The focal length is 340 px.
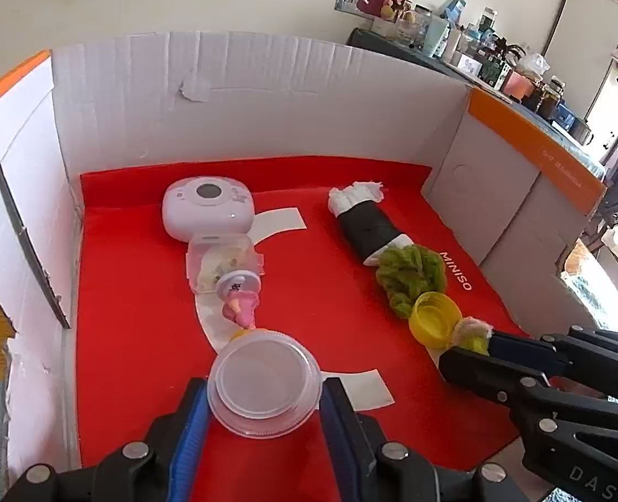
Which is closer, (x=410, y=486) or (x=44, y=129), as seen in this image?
(x=410, y=486)

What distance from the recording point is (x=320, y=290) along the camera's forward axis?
0.592ft

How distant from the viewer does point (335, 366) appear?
148mm

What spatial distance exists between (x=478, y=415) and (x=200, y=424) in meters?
0.134

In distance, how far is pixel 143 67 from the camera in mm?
144

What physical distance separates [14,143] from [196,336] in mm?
112

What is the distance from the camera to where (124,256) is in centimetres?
16.4

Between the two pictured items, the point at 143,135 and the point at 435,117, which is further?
the point at 435,117

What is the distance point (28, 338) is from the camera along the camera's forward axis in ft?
0.283

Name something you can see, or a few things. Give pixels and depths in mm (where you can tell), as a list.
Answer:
- pink case (207, 208): 171 mm
- clear tub (262, 392)

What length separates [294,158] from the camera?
0.219 m

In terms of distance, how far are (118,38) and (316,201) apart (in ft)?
0.534

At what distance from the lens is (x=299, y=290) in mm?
177

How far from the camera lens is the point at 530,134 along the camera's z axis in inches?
7.19

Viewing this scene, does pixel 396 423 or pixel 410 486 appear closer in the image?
pixel 410 486

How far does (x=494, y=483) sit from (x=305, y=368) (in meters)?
0.079

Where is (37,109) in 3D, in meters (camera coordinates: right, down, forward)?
(-0.113, -0.068, 0.104)

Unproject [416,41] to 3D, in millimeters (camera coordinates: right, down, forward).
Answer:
(395, -743, 993)
